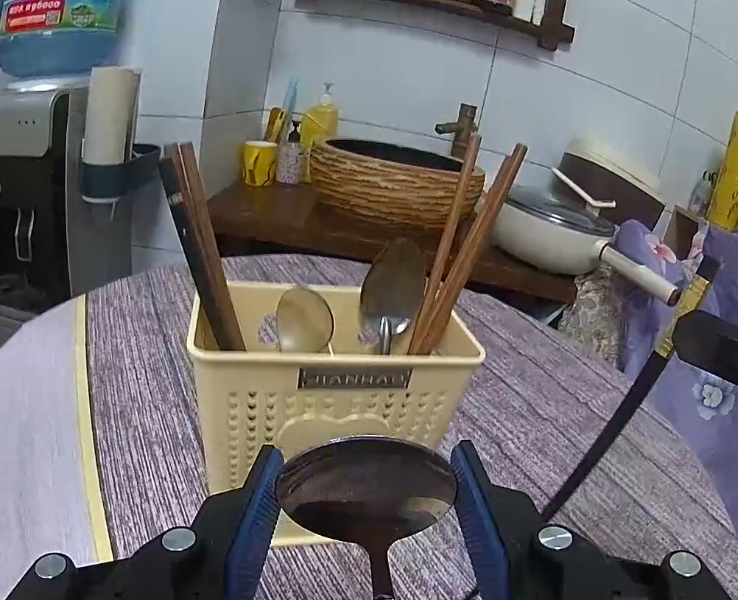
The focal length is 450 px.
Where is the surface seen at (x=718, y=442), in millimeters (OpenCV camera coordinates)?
(777, 295, 741)

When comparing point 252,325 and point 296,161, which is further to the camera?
point 296,161

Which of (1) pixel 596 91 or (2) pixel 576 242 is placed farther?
(1) pixel 596 91

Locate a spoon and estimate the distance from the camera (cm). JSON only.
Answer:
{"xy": [366, 492], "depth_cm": 10.5}

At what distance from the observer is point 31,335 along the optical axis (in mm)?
380

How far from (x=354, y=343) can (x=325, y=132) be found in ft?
3.210

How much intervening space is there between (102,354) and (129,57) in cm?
71.4

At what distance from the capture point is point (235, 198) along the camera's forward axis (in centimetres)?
94.2

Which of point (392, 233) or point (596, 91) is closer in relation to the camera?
point (392, 233)

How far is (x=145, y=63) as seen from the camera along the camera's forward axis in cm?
75.6

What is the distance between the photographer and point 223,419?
0.644 ft

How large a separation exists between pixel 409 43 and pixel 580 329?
83.9 cm

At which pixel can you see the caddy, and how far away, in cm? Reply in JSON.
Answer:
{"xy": [336, 396], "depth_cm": 20.5}

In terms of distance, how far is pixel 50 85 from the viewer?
586 mm

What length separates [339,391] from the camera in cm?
20.3

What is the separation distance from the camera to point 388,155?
112.5 centimetres

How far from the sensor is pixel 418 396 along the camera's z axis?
0.713 feet

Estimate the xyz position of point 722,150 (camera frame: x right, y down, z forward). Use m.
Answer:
(1.140, -0.516, 1.073)

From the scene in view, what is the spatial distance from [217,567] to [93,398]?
1.106 feet
